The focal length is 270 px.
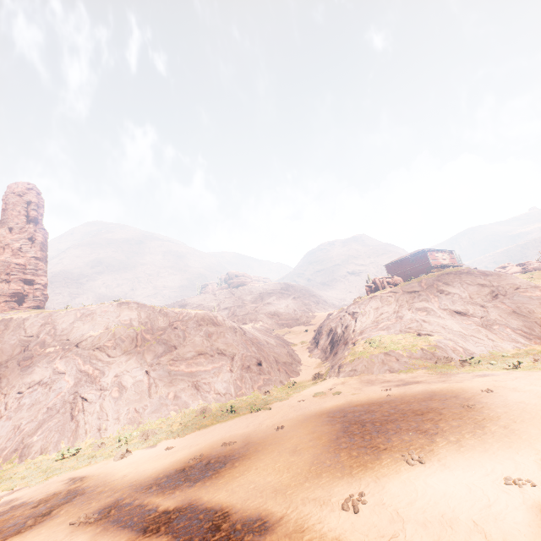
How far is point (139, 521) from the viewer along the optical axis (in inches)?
302

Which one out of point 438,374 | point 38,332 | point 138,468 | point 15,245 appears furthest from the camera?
point 15,245

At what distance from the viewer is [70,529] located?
8016 millimetres

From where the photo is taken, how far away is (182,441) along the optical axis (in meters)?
14.8

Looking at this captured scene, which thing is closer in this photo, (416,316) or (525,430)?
(525,430)

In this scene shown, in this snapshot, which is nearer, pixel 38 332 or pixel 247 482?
pixel 247 482

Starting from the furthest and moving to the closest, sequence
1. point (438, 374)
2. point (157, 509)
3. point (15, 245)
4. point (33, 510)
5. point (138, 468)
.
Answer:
1. point (15, 245)
2. point (438, 374)
3. point (138, 468)
4. point (33, 510)
5. point (157, 509)

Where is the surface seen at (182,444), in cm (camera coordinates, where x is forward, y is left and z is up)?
(1437, 469, -923)

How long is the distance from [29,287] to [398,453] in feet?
193

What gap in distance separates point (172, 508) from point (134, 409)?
14.9m

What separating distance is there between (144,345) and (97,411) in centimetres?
742

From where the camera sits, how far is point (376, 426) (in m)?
11.1

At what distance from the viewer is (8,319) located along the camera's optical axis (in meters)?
32.5

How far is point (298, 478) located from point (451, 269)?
31.4m

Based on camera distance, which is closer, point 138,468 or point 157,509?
point 157,509

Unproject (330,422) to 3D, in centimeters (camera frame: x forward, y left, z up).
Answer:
(1294, -289, -726)

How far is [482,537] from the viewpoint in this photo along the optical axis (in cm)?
475

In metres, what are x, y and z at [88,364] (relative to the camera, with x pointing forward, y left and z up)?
(23.95, 16.13, -8.35)

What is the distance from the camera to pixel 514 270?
56.5 m

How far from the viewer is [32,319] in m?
32.8

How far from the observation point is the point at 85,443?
17.5 m

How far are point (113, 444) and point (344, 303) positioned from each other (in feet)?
201

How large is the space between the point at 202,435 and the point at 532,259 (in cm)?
10353
